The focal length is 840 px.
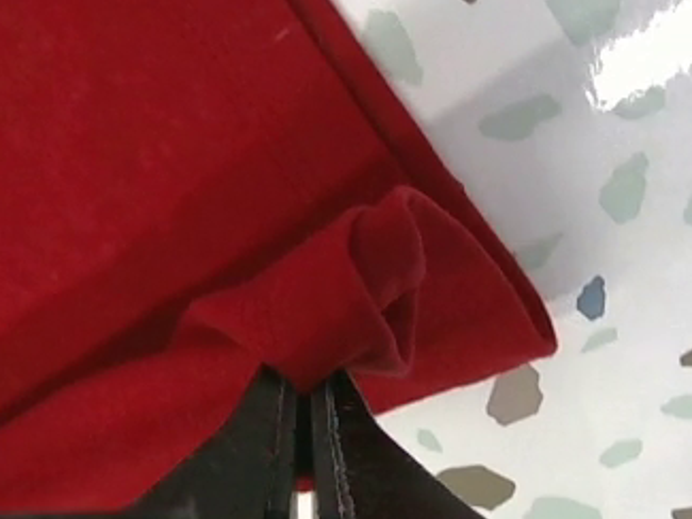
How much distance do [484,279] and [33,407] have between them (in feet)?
0.420

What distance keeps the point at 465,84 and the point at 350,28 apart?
0.026 metres

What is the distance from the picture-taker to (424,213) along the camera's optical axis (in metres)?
0.171

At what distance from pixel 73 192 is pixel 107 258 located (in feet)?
0.060

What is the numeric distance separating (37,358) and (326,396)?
0.428ft

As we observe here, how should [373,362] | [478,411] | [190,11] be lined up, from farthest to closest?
[478,411] > [190,11] > [373,362]

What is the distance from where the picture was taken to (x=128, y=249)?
20.2 cm

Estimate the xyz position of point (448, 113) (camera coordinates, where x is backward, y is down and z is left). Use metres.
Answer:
(-0.176, -0.030, -0.021)

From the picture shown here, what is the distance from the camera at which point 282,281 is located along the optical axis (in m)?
0.147

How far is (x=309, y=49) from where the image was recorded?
0.172 m

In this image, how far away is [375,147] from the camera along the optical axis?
179 mm

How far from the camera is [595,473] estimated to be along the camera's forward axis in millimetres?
215

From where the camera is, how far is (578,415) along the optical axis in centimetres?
20.8

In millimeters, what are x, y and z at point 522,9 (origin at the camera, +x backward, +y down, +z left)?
(-164, -48, -34)

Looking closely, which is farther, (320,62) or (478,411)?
(478,411)

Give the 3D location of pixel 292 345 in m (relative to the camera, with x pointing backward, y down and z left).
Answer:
(-0.141, 0.015, 0.009)

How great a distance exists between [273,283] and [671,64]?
8.8cm

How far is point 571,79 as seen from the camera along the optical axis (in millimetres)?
169

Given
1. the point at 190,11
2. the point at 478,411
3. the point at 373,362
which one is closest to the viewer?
the point at 373,362

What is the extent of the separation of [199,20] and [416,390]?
3.79 inches

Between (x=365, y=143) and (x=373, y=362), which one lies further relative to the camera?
(x=365, y=143)

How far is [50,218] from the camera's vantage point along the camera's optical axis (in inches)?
7.94

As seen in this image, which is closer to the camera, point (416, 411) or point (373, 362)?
point (373, 362)
